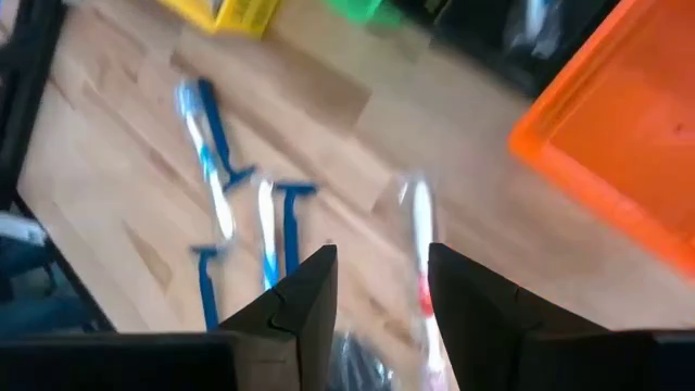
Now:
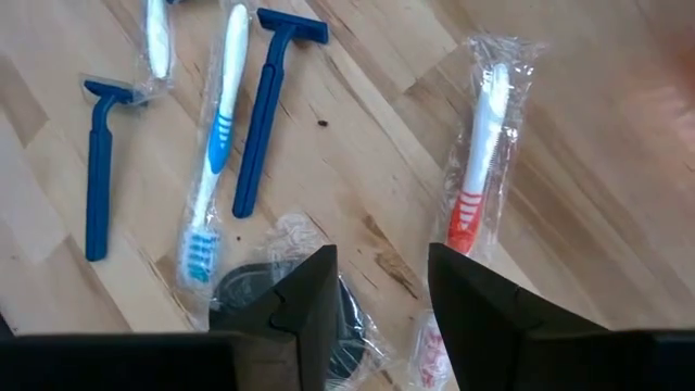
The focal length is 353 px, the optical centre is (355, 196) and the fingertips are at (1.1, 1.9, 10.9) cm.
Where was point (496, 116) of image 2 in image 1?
[425, 216]
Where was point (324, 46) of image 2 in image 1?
[317, 194]
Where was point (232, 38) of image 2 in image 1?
[263, 203]
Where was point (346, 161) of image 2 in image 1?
[349, 264]
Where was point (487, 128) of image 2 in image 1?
[423, 221]
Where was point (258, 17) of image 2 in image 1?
[275, 187]
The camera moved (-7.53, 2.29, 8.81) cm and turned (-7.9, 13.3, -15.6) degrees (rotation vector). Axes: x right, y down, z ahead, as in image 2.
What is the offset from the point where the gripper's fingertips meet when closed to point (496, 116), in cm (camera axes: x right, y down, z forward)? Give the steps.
Same point in image 1: (425, 216)
Lens distortion: small
Without the rotation = (425, 216) rotated by (7.9, -13.3, 15.6) degrees = (342, 174)
Shift in x = 342 - 496 = -154 px
Pixels from centre = 342 - 355 = -13 px
Depth = (focal length × move right - pixels from centre × move ahead) / shift = (353 × (-7.53) - (-13) × 8.81) / (-154) = (-2658.09 - (-114.53)) / (-154) = -2543.56 / (-154) = 16.5 cm
Right of the camera = (x - centre x) × depth / focal length = (496 - 355) × 16.5 / 353 = 6.6 cm
Down from the camera = (y - centre y) × depth / focal length = (116 - 196) × 16.5 / 353 = -3.7 cm
From the fingertips = (right, down, depth) - fingertips = (6.6, -3.7, 16.5) - (1.1, 1.9, 10.9) = (5.5, -5.6, 5.6) cm
Between the fingers? no
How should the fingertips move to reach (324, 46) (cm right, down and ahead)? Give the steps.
Same point in image 1: (317, 194)
Lens distortion: small
Without the rotation = (317, 194) rotated by (7.9, -13.3, 15.6) degrees = (239, 121)
Shift in x = 239 - 324 = -85 px
Pixels from centre = 239 - 355 = -116 px
Depth = (focal length × move right - pixels from centre × move ahead) / shift = (353 × (-7.53) - (-116) × 8.81) / (-85) = (-2658.09 - (-1021.96)) / (-85) = -1636.13 / (-85) = 19.2 cm
Right of the camera = (x - centre x) × depth / focal length = (324 - 355) × 19.2 / 353 = -1.7 cm
Down from the camera = (y - centre y) × depth / focal length = (46 - 196) × 19.2 / 353 = -8.2 cm
From the fingertips = (right, down, depth) - fingertips = (-1.7, -8.2, 19.2) - (1.1, 1.9, 10.9) = (-2.8, -10.1, 8.3) cm
Between the fingers? no
